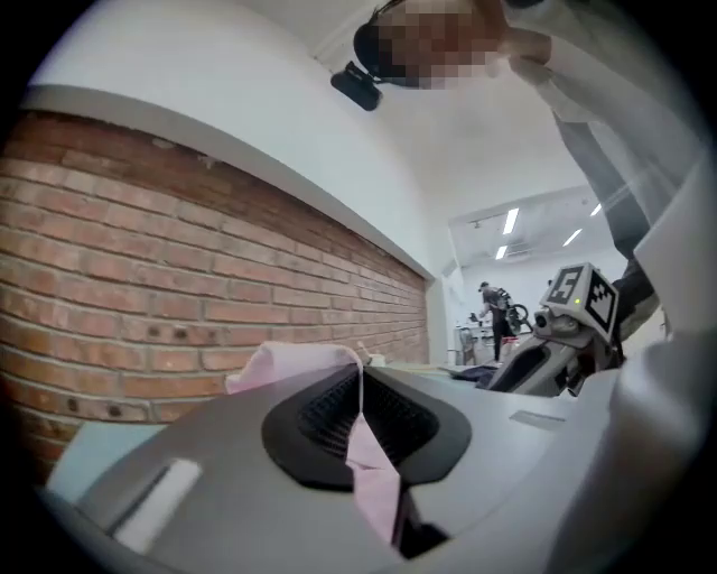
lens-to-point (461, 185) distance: 1.639 m
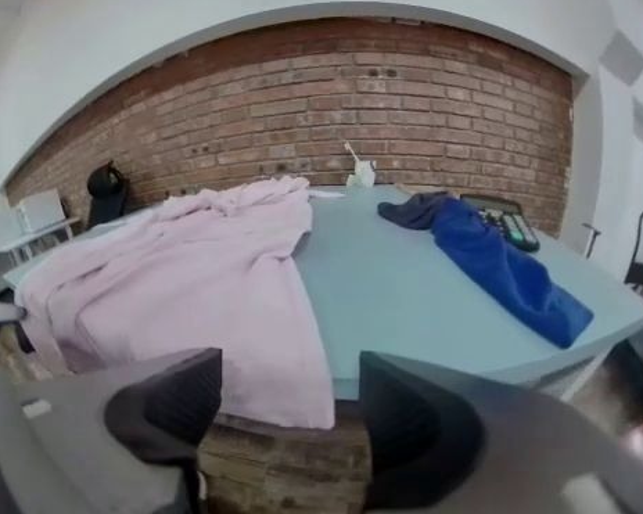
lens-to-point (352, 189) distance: 0.705 m
